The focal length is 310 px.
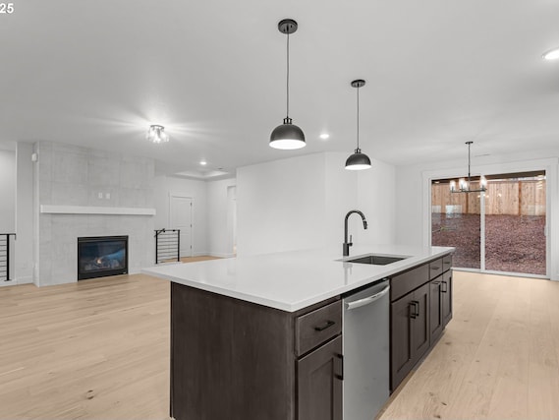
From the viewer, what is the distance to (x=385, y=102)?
365cm

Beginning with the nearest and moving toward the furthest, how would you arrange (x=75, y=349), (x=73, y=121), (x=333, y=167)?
1. (x=75, y=349)
2. (x=73, y=121)
3. (x=333, y=167)

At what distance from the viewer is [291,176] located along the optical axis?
6861 mm

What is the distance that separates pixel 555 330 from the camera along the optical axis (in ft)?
10.7

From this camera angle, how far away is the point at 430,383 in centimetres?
227

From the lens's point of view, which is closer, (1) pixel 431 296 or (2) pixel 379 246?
(1) pixel 431 296

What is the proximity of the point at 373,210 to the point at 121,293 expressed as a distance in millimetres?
5247

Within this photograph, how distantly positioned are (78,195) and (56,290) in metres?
1.77

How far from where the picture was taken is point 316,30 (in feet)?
7.28

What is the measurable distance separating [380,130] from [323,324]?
4.04 metres

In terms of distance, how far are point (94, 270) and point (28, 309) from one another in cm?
210

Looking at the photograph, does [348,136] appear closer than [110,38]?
No

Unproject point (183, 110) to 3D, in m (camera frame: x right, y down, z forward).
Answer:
(-1.21, -1.25, 3.91)

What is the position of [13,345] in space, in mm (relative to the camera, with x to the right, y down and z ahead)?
(-2502, 1274, 2947)

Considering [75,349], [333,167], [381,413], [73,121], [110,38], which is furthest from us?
[333,167]

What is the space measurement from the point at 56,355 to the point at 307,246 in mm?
4588

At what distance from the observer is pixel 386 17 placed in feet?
6.84

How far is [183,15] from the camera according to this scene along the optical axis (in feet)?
6.78

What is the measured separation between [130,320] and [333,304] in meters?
3.07

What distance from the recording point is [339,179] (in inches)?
251

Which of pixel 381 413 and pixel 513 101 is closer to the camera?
pixel 381 413

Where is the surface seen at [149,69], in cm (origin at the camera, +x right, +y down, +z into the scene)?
(-117, -127, 283)

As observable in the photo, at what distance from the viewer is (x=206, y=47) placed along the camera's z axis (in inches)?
97.5
